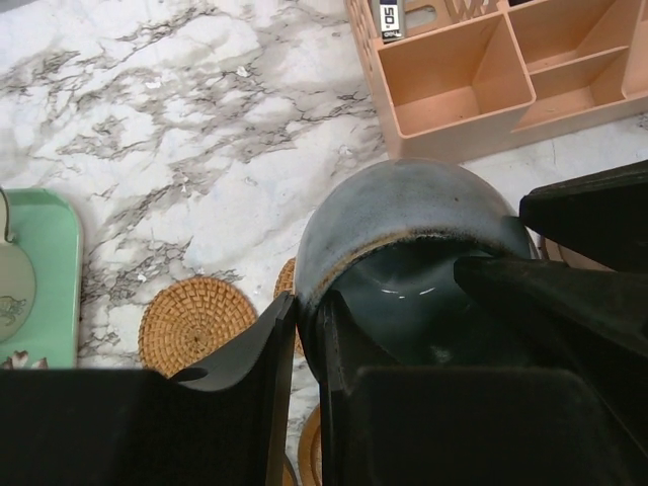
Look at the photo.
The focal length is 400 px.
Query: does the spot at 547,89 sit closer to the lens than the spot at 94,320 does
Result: Yes
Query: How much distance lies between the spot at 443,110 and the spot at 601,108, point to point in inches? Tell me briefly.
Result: That's roughly 4.3 inches.
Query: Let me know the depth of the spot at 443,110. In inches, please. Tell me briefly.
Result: About 12.9 inches from the camera.
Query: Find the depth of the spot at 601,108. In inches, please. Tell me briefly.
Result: Maybe 10.9 inches.
